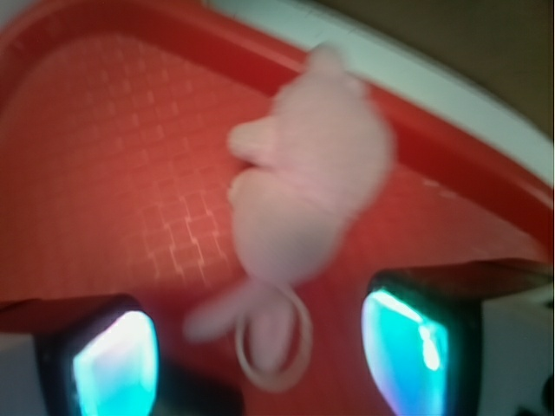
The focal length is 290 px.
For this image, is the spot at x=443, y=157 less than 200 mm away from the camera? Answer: yes
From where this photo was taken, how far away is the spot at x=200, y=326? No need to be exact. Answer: Estimated at 10 cm.
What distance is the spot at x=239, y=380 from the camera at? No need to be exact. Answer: Estimated at 10 cm.
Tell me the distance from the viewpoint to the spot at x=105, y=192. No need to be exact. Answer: The spot at x=105, y=192 sits about 11 cm away.
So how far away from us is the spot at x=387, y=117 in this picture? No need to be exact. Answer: Estimated at 11 cm.
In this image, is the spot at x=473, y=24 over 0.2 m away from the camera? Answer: no
